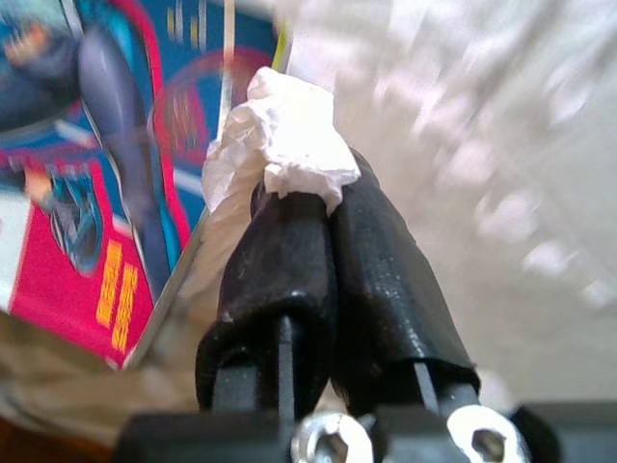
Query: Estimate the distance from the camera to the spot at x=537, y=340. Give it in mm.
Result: 150 mm
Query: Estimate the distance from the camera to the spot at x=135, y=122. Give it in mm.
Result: 142 mm
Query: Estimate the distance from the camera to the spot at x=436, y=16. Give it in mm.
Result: 169 mm
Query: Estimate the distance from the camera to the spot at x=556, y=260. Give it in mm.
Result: 155 mm
